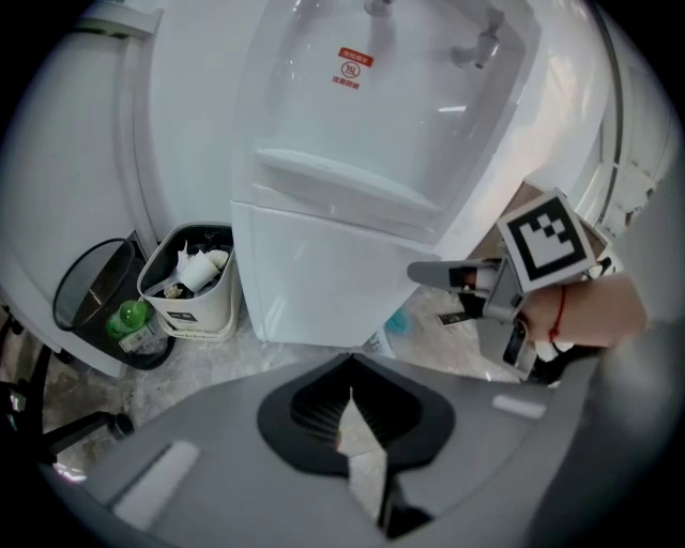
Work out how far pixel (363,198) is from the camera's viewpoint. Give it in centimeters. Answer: 14.9 centimeters
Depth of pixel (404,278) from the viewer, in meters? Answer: 0.266 meters
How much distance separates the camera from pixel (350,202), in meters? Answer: 0.155 meters
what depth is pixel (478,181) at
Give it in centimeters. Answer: 16.2 centimeters
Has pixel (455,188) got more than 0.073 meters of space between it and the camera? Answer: yes
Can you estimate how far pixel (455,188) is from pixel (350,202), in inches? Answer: 5.9 inches
